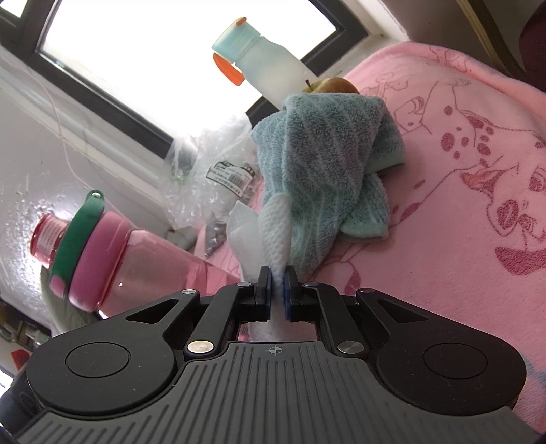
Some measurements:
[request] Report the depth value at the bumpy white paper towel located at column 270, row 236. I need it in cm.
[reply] 13.0 cm
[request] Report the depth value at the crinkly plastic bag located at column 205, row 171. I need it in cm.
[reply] 33.6 cm
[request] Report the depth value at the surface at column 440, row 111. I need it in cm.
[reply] 16.7 cm
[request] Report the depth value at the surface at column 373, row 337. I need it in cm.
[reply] 7.0 cm
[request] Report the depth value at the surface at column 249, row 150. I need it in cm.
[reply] 32.3 cm
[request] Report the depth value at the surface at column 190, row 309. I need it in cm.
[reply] 7.7 cm
